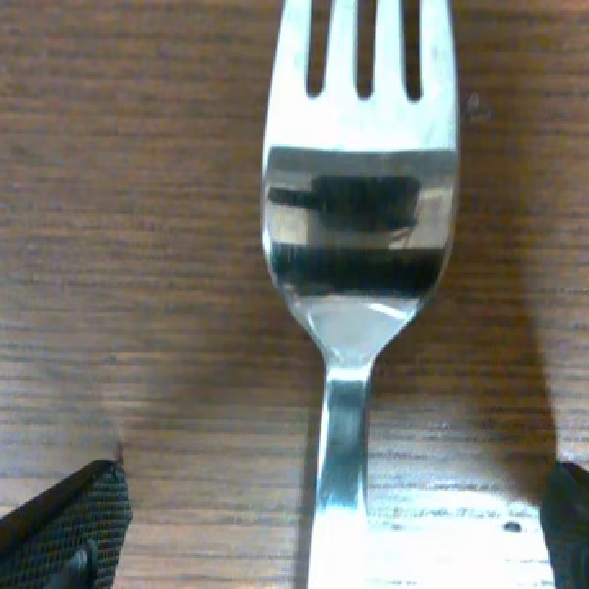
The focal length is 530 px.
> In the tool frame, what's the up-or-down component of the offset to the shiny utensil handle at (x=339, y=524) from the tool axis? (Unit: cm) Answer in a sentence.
The vertical component of the shiny utensil handle at (x=339, y=524)'s offset from the gripper axis, in the wrist image, is 0.7 cm down.
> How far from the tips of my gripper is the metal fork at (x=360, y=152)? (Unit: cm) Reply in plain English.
Straight-line range from the fingertips to the metal fork at (x=360, y=152): 5.8 cm.
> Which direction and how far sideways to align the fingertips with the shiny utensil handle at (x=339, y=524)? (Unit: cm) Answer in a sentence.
The lateral offset of the shiny utensil handle at (x=339, y=524) from the gripper fingertips is 0.2 cm right.
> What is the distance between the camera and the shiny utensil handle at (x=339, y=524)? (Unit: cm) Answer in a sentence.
In this image, the depth of the shiny utensil handle at (x=339, y=524) is roughly 9.6 cm.
